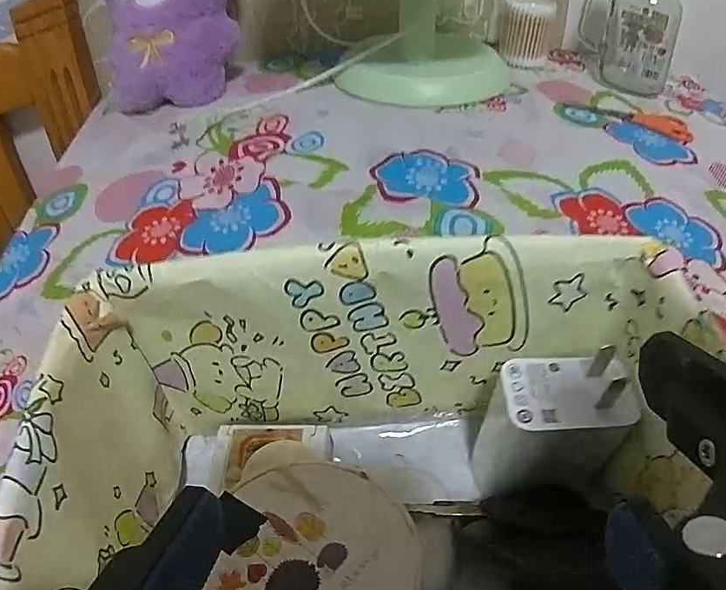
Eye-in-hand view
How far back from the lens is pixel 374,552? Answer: 14.6 cm
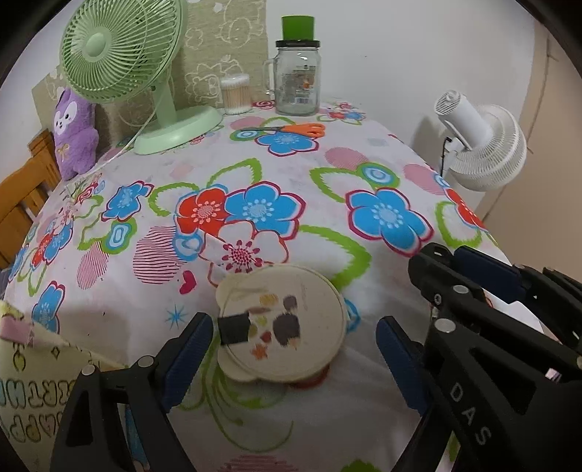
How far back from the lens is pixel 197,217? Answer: 18.8 cm
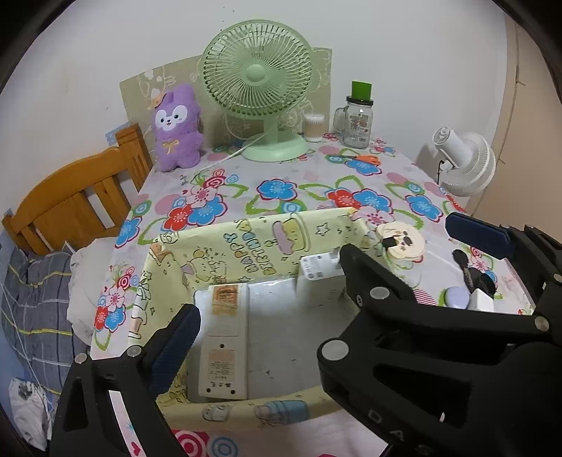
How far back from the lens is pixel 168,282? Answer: 17.8 cm
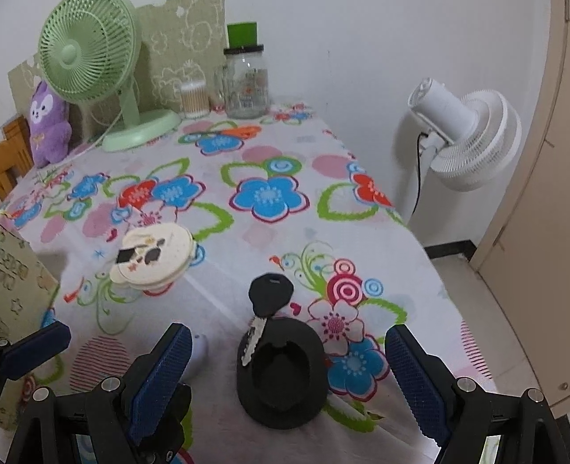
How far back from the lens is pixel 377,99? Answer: 61.7 cm
